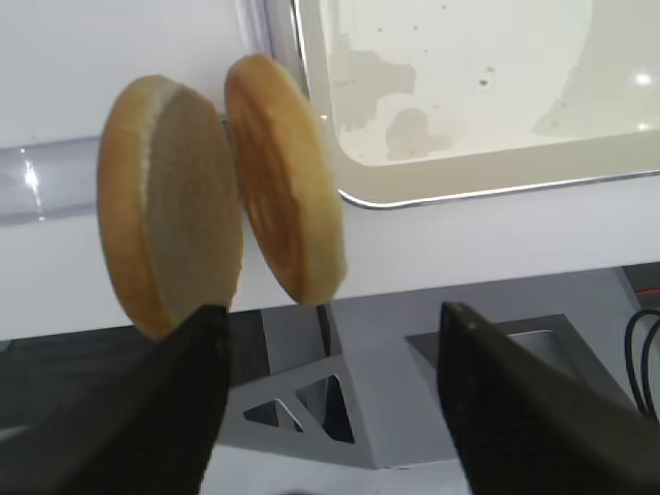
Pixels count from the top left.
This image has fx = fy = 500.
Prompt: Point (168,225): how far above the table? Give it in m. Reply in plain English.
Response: Measured up from the table, point (168,225) is at 0.080 m.

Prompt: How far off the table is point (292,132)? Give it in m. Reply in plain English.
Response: Point (292,132) is 0.075 m above the table.

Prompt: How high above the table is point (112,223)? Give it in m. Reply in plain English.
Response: Measured up from the table, point (112,223) is at 0.092 m.

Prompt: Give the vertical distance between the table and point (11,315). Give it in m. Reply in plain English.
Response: Point (11,315) is 0.000 m above the table.

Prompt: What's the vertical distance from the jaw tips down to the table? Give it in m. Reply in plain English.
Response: To bring its tips level with the table, the hand must descend 0.119 m.

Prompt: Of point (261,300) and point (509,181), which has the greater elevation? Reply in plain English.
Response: The one that's higher is point (509,181).

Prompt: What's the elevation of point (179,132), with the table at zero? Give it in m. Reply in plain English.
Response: Relative to the table, the height of point (179,132) is 0.057 m.

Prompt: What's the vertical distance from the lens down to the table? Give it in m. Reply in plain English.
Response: The camera is 0.215 m above the table.

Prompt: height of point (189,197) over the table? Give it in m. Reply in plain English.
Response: Point (189,197) is 0.062 m above the table.

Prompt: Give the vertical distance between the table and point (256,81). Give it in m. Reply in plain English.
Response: Measured up from the table, point (256,81) is at 0.056 m.

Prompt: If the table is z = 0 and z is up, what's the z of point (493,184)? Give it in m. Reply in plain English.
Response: Point (493,184) is 0.022 m above the table.

